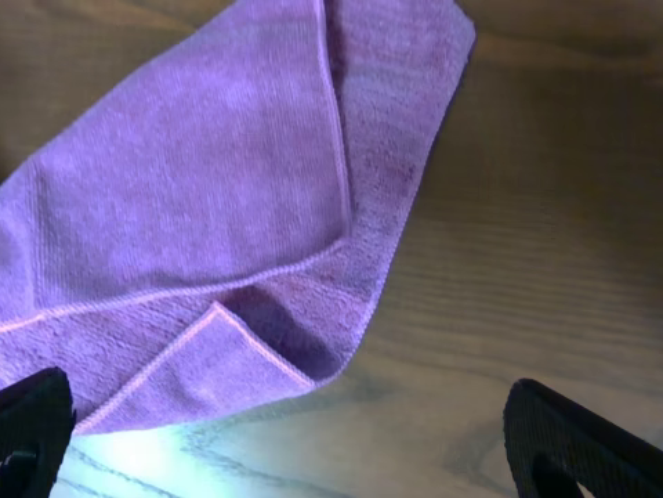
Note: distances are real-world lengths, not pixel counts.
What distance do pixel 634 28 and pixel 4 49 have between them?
355 millimetres

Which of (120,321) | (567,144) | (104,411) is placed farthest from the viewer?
(567,144)

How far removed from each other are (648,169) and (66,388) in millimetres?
288

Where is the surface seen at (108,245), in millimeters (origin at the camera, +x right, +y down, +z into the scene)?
(-119, -2, 228)

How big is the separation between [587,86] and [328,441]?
0.778 ft

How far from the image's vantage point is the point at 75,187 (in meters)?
0.228

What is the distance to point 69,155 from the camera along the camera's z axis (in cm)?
22.7

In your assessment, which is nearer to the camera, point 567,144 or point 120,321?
point 120,321

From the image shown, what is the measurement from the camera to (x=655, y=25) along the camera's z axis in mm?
260

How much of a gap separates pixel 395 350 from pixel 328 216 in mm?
80

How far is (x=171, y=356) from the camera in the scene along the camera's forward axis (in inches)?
8.68

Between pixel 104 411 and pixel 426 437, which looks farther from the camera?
pixel 426 437

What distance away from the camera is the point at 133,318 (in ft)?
0.766

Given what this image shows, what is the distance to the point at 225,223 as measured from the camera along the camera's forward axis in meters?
0.234

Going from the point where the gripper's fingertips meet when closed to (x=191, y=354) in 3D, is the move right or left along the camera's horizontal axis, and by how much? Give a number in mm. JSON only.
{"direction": "left", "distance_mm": 61}

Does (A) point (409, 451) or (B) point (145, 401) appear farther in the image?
(A) point (409, 451)

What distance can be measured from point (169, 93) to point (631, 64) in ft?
0.821

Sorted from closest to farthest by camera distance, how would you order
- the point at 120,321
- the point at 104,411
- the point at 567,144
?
the point at 104,411
the point at 120,321
the point at 567,144

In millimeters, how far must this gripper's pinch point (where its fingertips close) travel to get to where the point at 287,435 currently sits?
157

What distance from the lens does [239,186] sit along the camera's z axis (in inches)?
9.24

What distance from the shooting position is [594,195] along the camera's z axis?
253 millimetres

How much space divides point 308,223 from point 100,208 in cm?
11.2

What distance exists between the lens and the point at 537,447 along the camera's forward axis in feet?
0.291

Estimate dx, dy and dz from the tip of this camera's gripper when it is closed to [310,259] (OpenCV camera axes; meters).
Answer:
(-0.001, -0.029, 0.133)

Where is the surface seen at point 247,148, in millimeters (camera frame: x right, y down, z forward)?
(-45, -53, 235)

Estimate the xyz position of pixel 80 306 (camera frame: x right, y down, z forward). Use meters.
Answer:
(-0.128, 0.029, 0.217)

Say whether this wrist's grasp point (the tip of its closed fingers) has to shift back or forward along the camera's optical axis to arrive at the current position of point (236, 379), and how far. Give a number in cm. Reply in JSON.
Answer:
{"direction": "forward", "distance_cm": 11.8}
